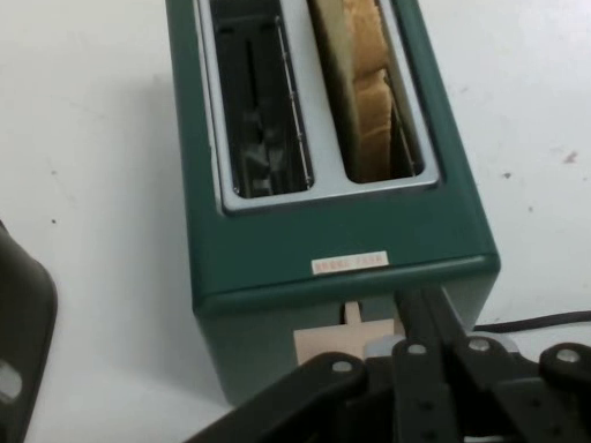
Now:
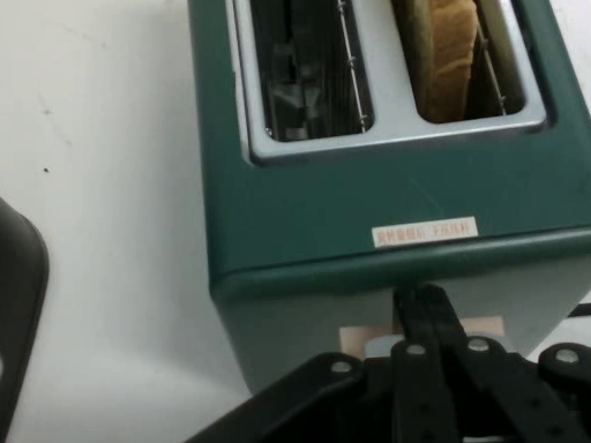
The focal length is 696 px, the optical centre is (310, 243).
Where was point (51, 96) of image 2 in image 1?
[57, 159]
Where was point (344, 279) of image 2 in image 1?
[292, 298]
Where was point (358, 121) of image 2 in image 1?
[305, 181]
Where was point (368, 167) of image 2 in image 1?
[310, 216]
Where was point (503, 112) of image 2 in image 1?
[413, 173]
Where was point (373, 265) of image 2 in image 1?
[313, 288]
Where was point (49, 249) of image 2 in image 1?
[57, 289]
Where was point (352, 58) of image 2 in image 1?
[300, 134]
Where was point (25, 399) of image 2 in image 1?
[39, 414]
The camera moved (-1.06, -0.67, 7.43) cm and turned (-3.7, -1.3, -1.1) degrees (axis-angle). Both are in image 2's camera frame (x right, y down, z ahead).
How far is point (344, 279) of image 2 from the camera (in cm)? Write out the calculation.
In image 1: (292, 298)
Lens distortion: small
Without the rotation = (292, 298) rotated by (3.7, 1.3, 1.1) degrees = (307, 253)
Shift in x = 307 - 344 = -37 px
Pixels from centre = 307 - 310 = -3 px
Depth = (focal length × move right - pixels from centre × move ahead) / shift = (696 × (-1.06) - (-3) × 7.43) / (-37) = (-737.76 - (-22.29)) / (-37) = -715.47 / (-37) = 19.3 cm
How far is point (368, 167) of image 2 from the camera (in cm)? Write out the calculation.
In image 1: (310, 216)
Lens distortion: small
Without the rotation = (310, 216) rotated by (3.7, 1.3, 1.1) degrees = (327, 171)
Shift in x = 327 - 368 = -41 px
Pixels from centre = 327 - 310 = 17 px
Depth = (focal length × move right - pixels from centre × move ahead) / shift = (696 × (-1.06) - 17 × 7.43) / (-41) = (-737.76 - 126.31) / (-41) = -864.07 / (-41) = 21.1 cm
